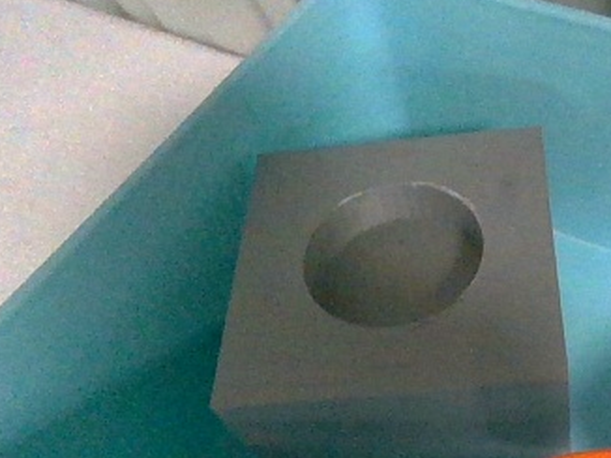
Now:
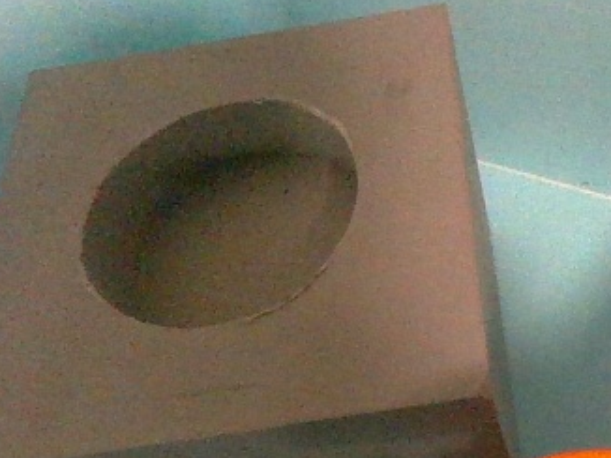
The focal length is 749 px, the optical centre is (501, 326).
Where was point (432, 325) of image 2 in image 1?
[530, 336]
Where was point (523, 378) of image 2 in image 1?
[570, 389]
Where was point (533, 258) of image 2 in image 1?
[581, 302]
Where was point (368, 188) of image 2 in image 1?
[488, 248]
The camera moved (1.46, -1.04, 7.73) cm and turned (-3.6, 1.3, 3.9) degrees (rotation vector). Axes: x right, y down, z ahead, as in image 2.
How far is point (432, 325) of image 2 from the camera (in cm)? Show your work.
Match in image 1: (530, 336)
Lens distortion: small
Corrected for the turn = (530, 336) rotated by (3.6, -1.3, -3.9) degrees = (512, 288)
Disparity in x = 512 - 432 = 80 px
Pixels from centre = 512 - 501 = 11 px
Depth = (focal length × move right - pixels from centre × move ahead) / disparity = (749 × 1.46 - 11 × 7.73) / 80 = (1093.54 - 85.03) / 80 = 1008.51 / 80 = 12.6 cm
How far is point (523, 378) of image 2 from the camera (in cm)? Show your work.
Match in image 1: (570, 389)
Lens distortion: small
Corrected for the turn = (570, 389) rotated by (3.6, -1.3, -3.9) degrees = (555, 338)
Disparity in y = 338 - 378 = -40 px
Pixels from centre = 338 - 326 = 12 px
Depth = (focal length × move down - pixels from centre × move ahead) / disparity = (749 × (-1.04) - 12 × 7.73) / (-40) = (-778.96 - 92.76) / (-40) = -871.72 / (-40) = 21.8 cm
